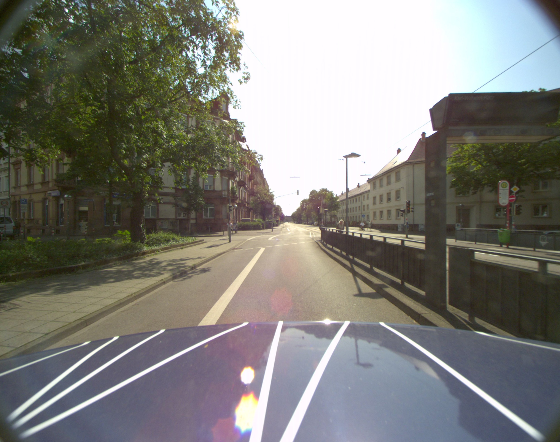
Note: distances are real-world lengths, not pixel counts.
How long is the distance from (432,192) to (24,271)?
353 inches

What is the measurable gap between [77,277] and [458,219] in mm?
37660

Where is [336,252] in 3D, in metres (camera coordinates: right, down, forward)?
(2.59, 1.38, 9.15)

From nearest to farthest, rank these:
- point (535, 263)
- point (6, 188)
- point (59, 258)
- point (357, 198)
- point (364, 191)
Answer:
1. point (59, 258)
2. point (535, 263)
3. point (6, 188)
4. point (364, 191)
5. point (357, 198)

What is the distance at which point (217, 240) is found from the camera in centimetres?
1655

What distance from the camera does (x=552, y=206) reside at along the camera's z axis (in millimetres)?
22477

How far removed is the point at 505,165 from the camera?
2036 cm

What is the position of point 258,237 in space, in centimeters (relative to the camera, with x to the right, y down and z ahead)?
(-224, 146, 1965)

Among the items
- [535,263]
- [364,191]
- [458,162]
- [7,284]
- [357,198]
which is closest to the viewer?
[7,284]

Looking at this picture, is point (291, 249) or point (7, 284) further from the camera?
point (291, 249)

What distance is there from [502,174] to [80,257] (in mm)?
32522

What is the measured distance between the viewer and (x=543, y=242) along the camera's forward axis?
916 centimetres

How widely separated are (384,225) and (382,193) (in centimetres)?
601

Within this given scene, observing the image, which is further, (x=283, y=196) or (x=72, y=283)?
(x=283, y=196)

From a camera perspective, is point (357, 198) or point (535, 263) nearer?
point (535, 263)

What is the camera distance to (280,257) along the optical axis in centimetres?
900

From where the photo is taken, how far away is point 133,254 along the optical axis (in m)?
7.77

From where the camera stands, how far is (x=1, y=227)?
49.9ft

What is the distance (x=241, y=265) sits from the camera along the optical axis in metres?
7.74

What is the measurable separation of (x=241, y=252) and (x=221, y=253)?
1042 mm

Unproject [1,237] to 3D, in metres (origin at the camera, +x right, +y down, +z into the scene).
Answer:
(-21.51, 1.10, 15.15)

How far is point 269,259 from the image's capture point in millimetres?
8752

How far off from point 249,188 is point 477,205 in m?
38.3
